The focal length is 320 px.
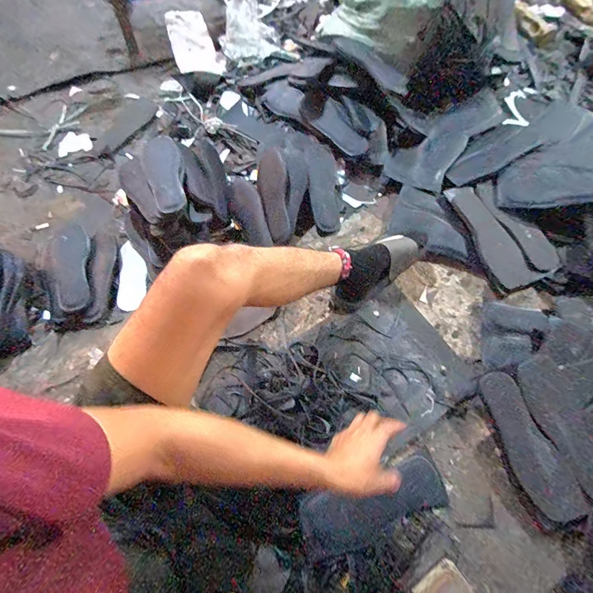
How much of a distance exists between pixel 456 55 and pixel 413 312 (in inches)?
28.58

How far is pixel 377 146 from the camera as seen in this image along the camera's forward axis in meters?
0.897

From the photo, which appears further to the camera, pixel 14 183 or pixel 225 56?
pixel 225 56

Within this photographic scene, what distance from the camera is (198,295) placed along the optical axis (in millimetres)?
410

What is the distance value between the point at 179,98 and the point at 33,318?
0.781 m

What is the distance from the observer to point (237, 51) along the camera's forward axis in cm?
105.3

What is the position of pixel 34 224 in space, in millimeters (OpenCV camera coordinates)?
(-706, -195, 820)

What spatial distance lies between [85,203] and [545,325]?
1.178 meters

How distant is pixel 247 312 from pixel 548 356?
0.647 m

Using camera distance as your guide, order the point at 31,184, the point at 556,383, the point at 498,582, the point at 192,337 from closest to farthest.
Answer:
the point at 192,337, the point at 498,582, the point at 556,383, the point at 31,184

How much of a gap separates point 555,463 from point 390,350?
0.336m

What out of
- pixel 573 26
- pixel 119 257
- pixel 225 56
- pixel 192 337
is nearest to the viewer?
pixel 192 337

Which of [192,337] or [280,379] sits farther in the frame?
[280,379]

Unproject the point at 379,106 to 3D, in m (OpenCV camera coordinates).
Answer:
(0.230, -0.530, 0.896)

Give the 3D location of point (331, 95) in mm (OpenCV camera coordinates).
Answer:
(96, -571, 903)

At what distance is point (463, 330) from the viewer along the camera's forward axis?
0.756 meters

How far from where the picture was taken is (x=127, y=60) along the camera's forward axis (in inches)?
42.77

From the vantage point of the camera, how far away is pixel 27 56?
106.9 centimetres

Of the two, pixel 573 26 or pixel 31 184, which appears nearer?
pixel 31 184

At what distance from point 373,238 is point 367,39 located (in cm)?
63.9

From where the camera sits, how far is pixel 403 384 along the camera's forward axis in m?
0.694

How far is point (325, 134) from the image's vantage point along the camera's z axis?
0.910 m

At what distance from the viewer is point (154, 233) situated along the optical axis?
0.729m
